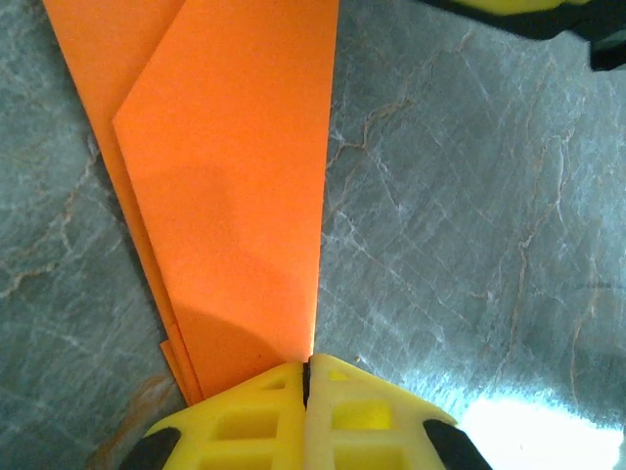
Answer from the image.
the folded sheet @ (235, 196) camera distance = 3.4 inches
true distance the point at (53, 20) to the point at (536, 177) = 7.7 inches
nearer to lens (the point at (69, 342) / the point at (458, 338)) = The point at (69, 342)
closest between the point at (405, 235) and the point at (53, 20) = The point at (53, 20)
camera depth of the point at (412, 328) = 4.9 inches
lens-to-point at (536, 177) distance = 7.3 inches
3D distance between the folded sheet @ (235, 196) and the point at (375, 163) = 2.1 inches
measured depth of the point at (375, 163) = 4.7 inches
